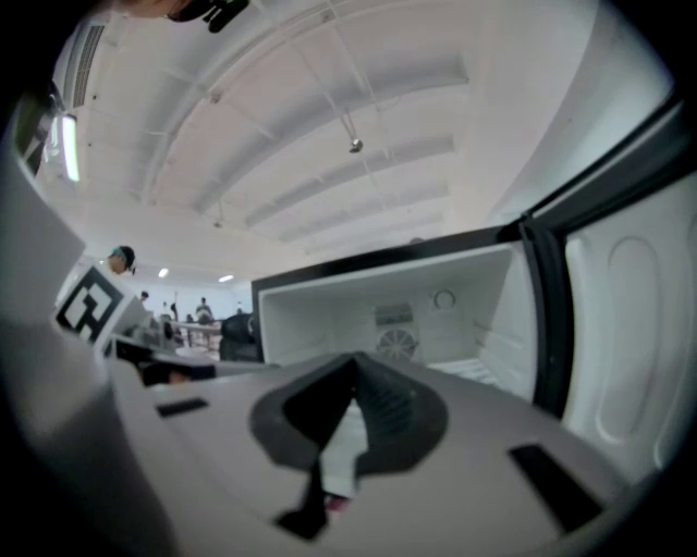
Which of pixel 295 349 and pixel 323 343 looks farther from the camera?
pixel 323 343

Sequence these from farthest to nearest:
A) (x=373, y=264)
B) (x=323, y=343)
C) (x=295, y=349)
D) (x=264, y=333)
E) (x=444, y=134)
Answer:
(x=444, y=134) → (x=323, y=343) → (x=295, y=349) → (x=264, y=333) → (x=373, y=264)

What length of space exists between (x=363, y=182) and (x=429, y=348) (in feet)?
11.106

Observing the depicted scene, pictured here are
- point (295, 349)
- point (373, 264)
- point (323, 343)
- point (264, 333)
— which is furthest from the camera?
point (323, 343)

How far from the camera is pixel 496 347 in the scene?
19.2 centimetres

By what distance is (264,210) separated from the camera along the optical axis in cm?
346.6

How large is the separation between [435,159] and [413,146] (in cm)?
52.1

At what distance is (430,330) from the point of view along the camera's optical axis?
1.092 ft

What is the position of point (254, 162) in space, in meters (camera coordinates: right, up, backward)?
(-1.571, 1.803, -2.121)

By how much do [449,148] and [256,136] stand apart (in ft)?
11.277

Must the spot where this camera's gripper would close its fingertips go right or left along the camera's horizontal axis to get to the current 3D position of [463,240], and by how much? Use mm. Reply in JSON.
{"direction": "right", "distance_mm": 126}

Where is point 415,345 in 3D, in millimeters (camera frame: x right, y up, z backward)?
(142, -160, -336)

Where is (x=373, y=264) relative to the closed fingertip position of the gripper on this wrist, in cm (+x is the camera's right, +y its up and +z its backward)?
(3.1, 6.4, -8.0)

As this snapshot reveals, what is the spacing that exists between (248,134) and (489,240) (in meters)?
3.040

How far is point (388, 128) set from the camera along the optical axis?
7.070ft

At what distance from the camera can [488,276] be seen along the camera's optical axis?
0.661 feet

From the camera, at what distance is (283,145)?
6.389ft

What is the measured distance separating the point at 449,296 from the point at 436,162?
3.628m

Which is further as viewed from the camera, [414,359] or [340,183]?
[340,183]

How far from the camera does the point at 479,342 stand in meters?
0.254

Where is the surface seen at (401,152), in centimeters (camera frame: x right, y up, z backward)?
(96.3, 235.6, -269.0)

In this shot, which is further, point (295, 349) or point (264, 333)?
point (295, 349)

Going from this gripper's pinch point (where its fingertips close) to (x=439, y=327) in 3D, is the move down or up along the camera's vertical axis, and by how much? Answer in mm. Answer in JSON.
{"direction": "down", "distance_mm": 66}

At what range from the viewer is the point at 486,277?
0.209 m

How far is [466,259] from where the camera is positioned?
158mm

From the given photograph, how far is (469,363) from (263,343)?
1.261 ft

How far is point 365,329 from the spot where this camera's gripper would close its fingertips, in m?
0.294
